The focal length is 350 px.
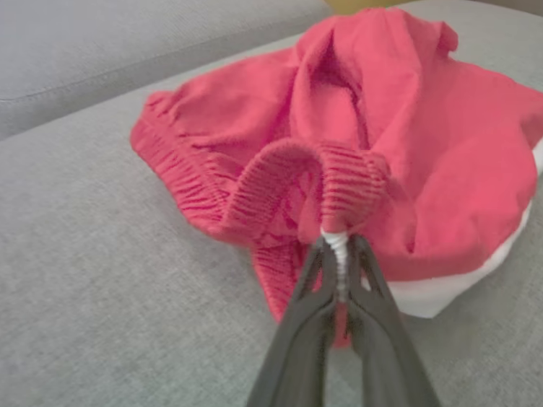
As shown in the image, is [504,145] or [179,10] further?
[179,10]

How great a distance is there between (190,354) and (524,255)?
0.160m

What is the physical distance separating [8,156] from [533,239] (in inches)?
12.70

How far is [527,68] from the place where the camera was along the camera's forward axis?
30.0 cm

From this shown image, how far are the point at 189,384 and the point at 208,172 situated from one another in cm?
8.2

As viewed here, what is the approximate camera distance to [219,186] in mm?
152

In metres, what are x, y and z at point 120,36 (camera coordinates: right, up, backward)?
(-0.186, 0.210, -0.488)

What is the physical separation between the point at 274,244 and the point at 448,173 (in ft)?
0.325

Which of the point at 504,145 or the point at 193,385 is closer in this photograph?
the point at 193,385

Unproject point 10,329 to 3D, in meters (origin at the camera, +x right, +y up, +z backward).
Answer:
(-0.103, -0.050, -0.156)

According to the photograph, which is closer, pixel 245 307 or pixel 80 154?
pixel 245 307

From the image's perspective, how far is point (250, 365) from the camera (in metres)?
0.133

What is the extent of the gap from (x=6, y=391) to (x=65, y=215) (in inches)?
3.56

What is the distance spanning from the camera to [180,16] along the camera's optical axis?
1.728 feet

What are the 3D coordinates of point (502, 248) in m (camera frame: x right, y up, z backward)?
(0.103, -0.020, -0.142)

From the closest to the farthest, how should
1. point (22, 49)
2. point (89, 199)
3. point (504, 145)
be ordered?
1. point (504, 145)
2. point (89, 199)
3. point (22, 49)

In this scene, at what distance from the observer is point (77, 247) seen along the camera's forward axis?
184mm

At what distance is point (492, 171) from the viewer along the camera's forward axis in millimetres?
168

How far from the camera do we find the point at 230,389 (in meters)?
0.128

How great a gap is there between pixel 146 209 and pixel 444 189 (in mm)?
152

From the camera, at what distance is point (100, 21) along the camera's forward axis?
50.8 centimetres

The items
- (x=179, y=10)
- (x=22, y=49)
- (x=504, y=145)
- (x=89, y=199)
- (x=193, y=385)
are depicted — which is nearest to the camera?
(x=193, y=385)

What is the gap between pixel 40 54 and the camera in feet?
1.516
